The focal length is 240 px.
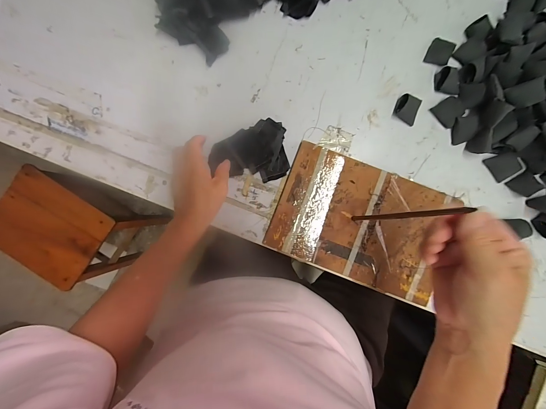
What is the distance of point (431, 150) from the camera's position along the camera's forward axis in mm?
399

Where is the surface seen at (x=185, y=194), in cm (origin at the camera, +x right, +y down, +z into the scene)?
(-10.9, -1.2, 30.3)

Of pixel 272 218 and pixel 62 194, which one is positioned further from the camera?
pixel 62 194

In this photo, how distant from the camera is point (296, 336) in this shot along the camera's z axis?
28.4 centimetres

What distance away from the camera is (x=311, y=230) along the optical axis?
38.3 cm

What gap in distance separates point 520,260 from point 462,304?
0.055 metres

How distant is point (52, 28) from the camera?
41.0 centimetres

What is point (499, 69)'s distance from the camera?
0.380 m

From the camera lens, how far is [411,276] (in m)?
0.379

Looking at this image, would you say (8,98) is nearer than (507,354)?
No

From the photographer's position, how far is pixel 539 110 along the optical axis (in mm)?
368

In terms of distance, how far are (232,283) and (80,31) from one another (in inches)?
19.22

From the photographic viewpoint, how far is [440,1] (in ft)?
1.354

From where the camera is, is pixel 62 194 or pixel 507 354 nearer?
pixel 507 354

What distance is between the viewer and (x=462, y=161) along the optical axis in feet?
1.307

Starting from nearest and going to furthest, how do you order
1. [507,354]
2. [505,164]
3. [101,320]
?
[507,354]
[101,320]
[505,164]

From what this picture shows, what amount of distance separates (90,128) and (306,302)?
447 millimetres

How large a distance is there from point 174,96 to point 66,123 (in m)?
0.185

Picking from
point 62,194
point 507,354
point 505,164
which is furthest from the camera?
point 62,194

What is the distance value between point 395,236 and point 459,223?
0.607 feet

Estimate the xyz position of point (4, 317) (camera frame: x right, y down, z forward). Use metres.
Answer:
(-1.226, 0.515, 1.113)

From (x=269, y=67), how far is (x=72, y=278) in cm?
77.1

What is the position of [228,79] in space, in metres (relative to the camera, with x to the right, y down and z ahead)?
(-0.075, -0.210, 0.409)
